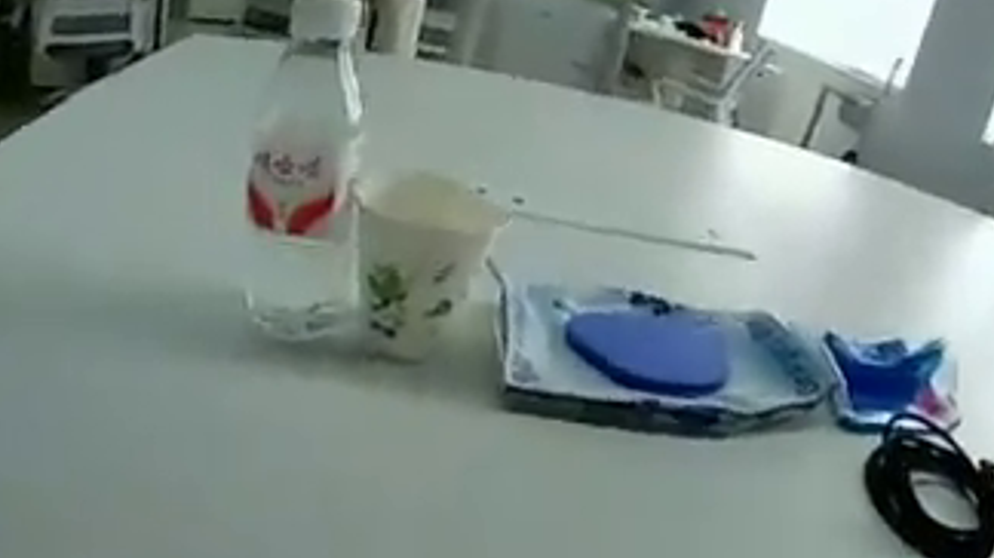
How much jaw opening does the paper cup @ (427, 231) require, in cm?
Approx. 6.0 cm

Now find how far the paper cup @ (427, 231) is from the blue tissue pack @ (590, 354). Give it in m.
Approx. 0.126 m

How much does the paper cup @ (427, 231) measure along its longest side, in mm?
Approx. 94 mm

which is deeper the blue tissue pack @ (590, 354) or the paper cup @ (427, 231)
The blue tissue pack

